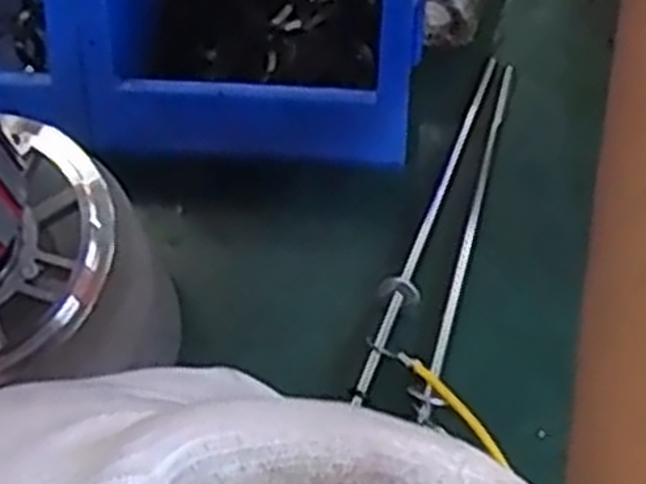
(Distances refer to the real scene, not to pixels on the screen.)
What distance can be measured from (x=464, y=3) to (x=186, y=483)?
27.7cm

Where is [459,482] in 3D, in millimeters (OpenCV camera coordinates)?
(15, 27, 116)

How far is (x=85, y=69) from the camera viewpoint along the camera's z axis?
0.33 m

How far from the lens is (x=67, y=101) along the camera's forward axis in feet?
1.08

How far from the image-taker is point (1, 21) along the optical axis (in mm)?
395

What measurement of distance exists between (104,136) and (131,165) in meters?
0.01

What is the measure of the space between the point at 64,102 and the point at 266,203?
0.07 meters

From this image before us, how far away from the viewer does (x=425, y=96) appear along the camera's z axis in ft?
1.20

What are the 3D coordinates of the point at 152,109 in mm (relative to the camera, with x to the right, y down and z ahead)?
(-56, -44, 334)

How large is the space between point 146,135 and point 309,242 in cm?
6.7

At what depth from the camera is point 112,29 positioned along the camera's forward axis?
325mm

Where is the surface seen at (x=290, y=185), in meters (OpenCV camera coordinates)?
(-0.011, -0.020, 0.351)

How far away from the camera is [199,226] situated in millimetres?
354

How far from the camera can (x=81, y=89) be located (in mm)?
329

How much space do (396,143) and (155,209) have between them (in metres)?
0.09

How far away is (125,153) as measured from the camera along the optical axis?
13.43 inches

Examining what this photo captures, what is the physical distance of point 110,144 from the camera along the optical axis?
33.9 centimetres
